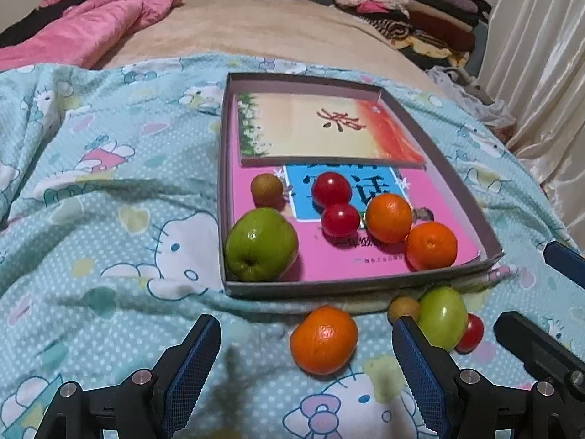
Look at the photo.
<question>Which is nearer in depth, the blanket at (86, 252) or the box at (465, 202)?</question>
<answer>The blanket is the nearer one.</answer>
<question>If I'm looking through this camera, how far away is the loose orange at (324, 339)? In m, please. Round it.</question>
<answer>I'd estimate 0.15 meters.</answer>
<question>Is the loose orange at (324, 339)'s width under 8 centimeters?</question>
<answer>yes</answer>
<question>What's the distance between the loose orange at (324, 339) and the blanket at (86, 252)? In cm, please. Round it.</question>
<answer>Estimated: 18 centimeters.</answer>
